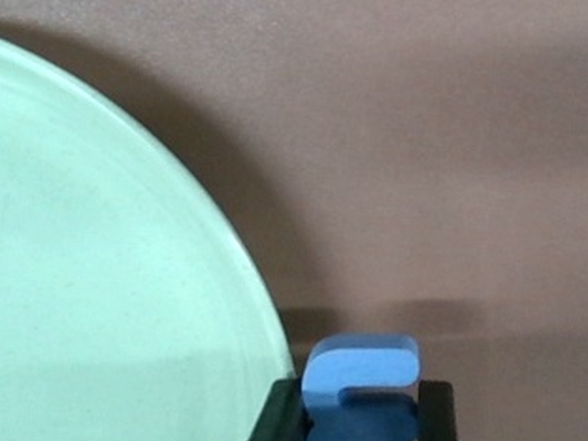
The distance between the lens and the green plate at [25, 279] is 19.8 cm.
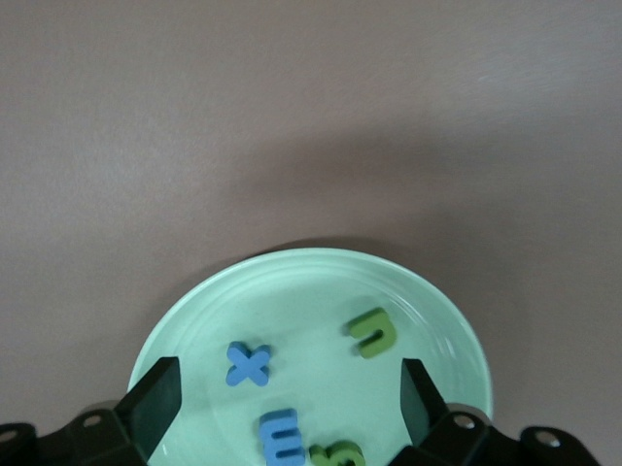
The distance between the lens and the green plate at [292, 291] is 21.4 cm.
